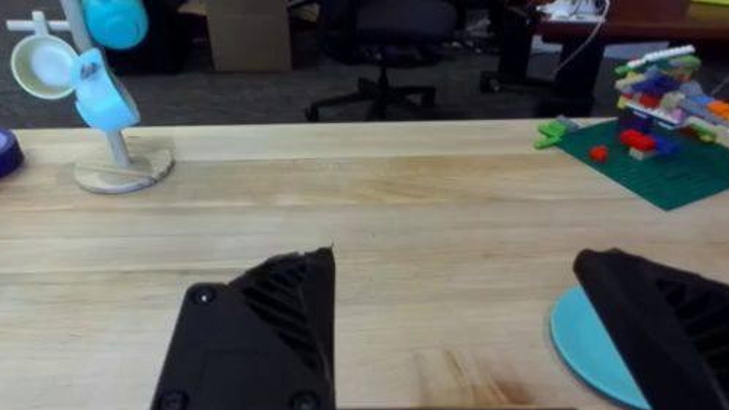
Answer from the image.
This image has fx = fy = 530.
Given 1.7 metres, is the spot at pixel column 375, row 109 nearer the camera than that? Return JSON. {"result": false}
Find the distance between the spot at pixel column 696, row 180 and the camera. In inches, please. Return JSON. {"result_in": 21.9}
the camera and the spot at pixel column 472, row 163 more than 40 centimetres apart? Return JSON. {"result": true}
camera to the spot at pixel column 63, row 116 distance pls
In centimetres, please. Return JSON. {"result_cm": 274.9}
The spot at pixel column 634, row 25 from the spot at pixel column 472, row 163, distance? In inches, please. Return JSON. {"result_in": 40.7}
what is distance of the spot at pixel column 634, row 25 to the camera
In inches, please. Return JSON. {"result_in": 53.8}
